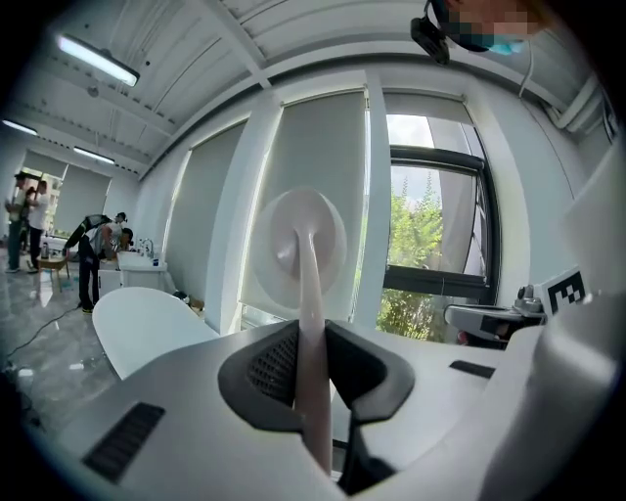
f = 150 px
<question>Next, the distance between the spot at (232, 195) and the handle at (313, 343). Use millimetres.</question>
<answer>1177 millimetres</answer>
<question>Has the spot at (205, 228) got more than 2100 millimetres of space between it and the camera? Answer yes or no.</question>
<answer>No</answer>
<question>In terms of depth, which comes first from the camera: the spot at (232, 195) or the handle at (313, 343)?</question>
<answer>The handle at (313, 343)</answer>
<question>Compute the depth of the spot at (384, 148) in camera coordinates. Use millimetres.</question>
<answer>638 millimetres</answer>
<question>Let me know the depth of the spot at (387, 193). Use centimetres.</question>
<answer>60.8 centimetres</answer>
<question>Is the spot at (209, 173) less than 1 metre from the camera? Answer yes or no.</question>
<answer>No</answer>
